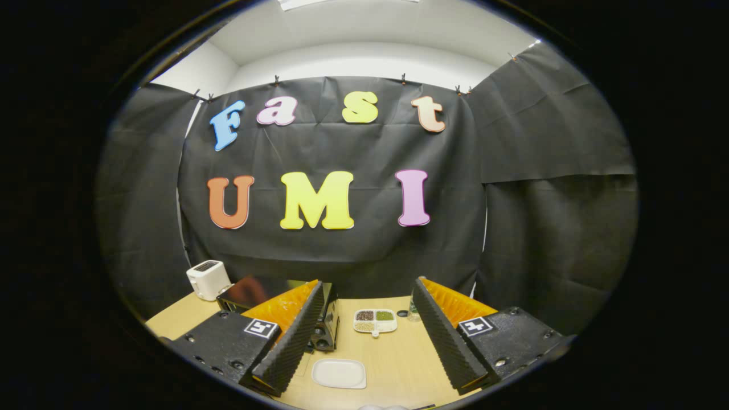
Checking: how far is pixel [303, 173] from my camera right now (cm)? approx. 82.9 cm
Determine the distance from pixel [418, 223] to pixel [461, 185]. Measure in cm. approx. 34.9 cm
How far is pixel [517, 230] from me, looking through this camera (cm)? approx. 61.6 cm
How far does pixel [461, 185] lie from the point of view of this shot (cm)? approx. 88.5 cm
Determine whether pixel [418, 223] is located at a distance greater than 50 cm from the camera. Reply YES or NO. YES
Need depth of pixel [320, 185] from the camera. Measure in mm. approx. 838 mm
